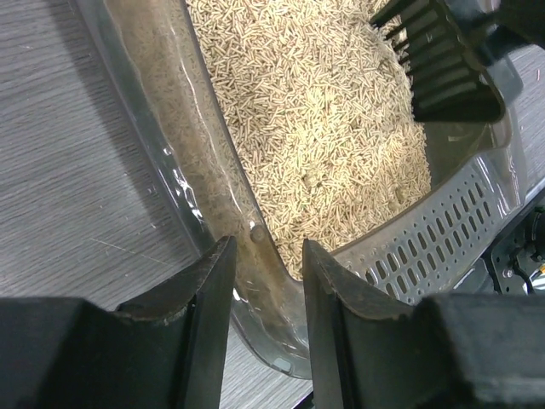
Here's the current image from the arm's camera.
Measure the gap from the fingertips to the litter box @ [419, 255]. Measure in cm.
11.8cm
